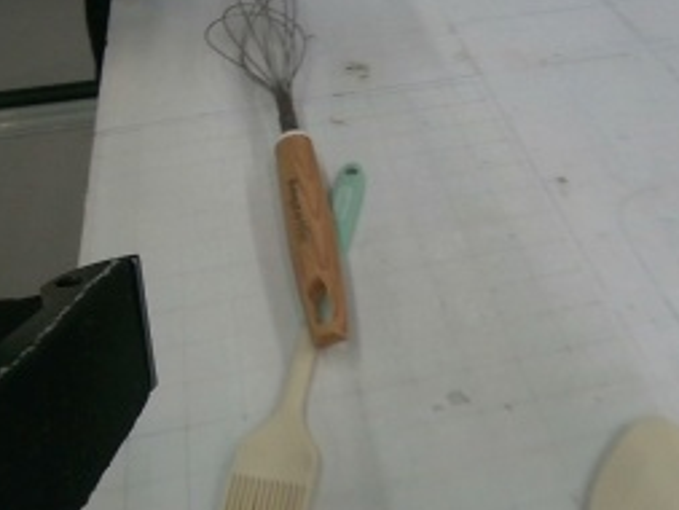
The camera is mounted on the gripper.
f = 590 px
Prompt: Which is further off, the spot at (615, 60) or the pastry brush @ (283, 476)?
Response: spot at (615, 60)

Prompt: Taking depth into account, what's the distance between the pastry brush @ (283, 476) and the spot at (12, 205)? [cm] Number only.
Response: 120.4

Prompt: Relative to the camera, is the spot at (291, 366) nearer than the spot at (505, 143)? (Y/N)
Response: Y

Prompt: I want to know how far the spot at (197, 143) is from the camera. [cm] Number only.
Response: 35.0

Prompt: Say the depth of the spot at (471, 301). [cm] Number only.
Response: 27.1

Prompt: Compare the spot at (12, 205) with the spot at (36, 106): which one is closer to the camera?
Response: spot at (12, 205)

